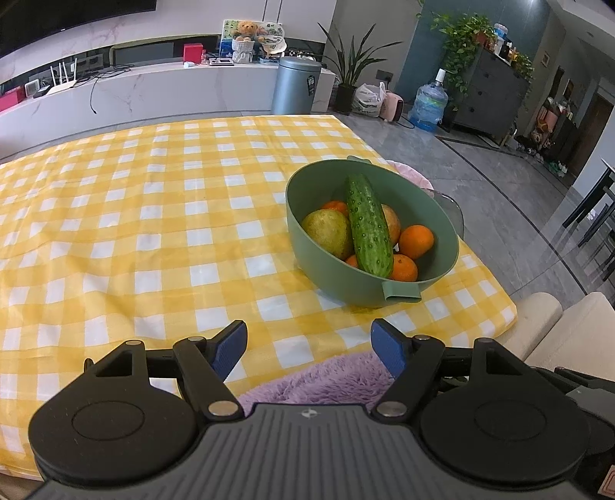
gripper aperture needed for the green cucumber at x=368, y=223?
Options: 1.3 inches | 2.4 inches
1.3 inches
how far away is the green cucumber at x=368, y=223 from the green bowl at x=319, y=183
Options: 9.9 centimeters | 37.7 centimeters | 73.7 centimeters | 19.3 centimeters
9.9 centimeters
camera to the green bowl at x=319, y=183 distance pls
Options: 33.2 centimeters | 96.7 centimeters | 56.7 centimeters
33.2 centimeters
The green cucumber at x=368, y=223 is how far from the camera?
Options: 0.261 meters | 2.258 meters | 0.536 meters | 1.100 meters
0.261 meters
